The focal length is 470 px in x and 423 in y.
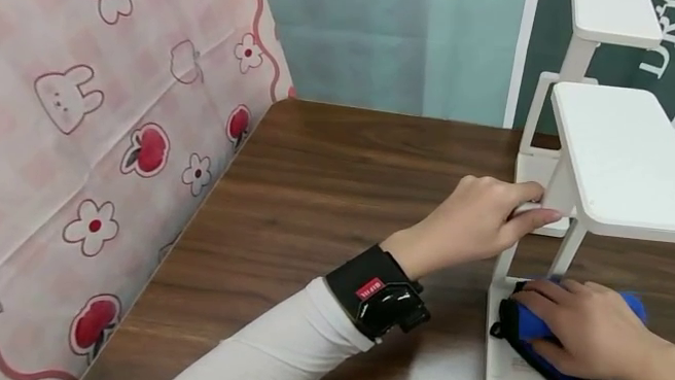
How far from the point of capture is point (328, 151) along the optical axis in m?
0.711

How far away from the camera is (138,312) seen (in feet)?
1.826

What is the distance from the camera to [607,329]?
1.213 feet

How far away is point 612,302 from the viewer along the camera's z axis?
0.396 meters

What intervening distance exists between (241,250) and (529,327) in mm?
348

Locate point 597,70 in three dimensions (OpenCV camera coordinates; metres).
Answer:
(0.311, -0.161, 0.521)

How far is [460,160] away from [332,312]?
1.296ft

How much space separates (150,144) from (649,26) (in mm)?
539

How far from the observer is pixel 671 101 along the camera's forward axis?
584 mm

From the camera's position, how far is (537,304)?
1.387 feet

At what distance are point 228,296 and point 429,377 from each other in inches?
9.46

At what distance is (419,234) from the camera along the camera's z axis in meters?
0.397

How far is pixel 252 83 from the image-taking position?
2.549 ft

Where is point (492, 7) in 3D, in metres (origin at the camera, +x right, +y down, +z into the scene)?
(0.194, -0.259, 0.578)

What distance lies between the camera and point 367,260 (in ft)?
1.278

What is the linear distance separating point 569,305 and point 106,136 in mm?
488

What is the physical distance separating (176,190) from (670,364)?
588mm

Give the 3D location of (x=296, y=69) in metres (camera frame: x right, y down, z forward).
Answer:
(-0.059, -0.203, 0.751)
